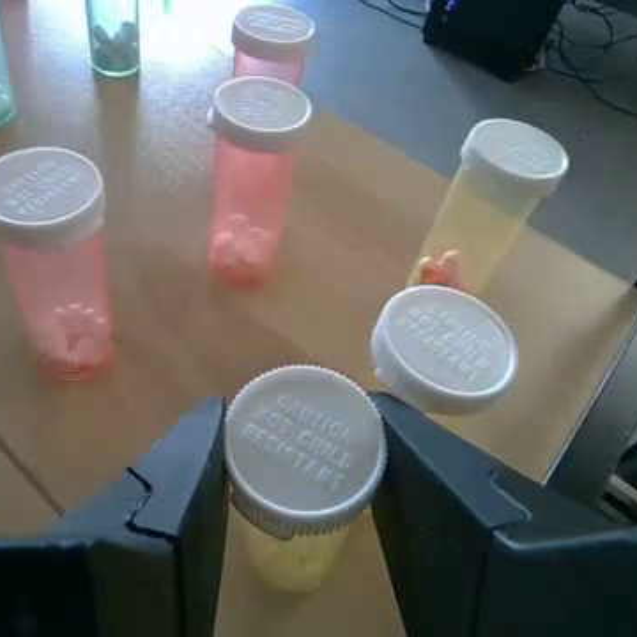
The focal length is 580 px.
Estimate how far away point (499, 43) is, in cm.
238.8
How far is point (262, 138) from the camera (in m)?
0.146
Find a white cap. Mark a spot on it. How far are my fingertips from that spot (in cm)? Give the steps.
Where the fingertips would meet: pixel (303, 416), depth ≈ 10.9 cm
White cap: pixel (305, 478), depth ≈ 8.5 cm
Ahead = object depth − fingertip depth = 8.5 − 10.9 = -2.4 cm
Right of the fingertips ≈ -0.2 cm
Down from the fingertips ≈ 0.5 cm
Straight-line distance = √(ahead² + right² + down²) = √((-2.4)² + (-0.2)² + 0.5²) = 2.5 cm
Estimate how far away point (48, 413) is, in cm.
15.6
